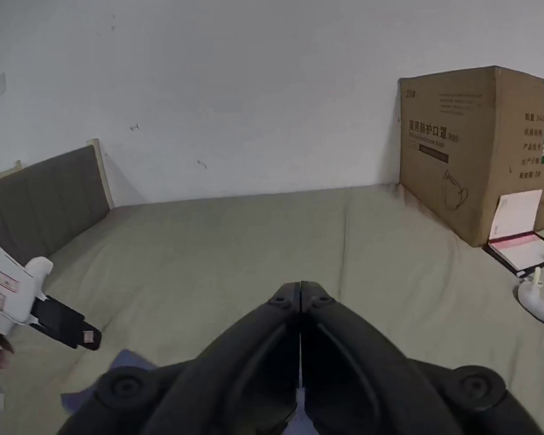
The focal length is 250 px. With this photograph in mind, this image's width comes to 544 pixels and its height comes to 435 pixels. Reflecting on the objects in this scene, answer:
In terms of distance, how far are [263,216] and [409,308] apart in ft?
1.964

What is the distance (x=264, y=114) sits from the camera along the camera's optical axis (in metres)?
1.003

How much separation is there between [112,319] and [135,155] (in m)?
0.884

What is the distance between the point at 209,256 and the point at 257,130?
60.0 centimetres

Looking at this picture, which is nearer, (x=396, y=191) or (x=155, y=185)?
(x=396, y=191)

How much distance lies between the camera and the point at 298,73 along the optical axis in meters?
0.918

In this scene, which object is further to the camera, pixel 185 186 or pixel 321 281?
pixel 185 186

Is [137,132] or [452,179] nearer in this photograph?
[452,179]

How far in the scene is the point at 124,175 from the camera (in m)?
1.159

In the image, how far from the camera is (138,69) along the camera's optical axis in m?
0.929

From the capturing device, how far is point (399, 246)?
0.624 m

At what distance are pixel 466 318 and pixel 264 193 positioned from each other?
0.947 metres

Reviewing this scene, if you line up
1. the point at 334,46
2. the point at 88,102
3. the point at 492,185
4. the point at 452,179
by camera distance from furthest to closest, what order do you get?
the point at 88,102
the point at 334,46
the point at 452,179
the point at 492,185

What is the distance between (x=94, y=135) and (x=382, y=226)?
1.413m

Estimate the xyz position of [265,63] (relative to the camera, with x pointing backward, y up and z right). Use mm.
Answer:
(-908, 637, -40)

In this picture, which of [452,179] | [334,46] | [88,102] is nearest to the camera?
[452,179]

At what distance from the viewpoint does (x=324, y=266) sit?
0.604 metres

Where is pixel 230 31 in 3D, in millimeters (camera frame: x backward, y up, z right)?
(-851, 777, -198)

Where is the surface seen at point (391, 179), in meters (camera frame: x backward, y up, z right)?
(-1.090, 0.171, 0.570)

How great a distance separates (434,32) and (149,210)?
1588 mm

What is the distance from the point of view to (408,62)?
84.4cm

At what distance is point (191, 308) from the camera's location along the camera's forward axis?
1.691 feet

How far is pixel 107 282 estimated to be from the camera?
1.999 feet
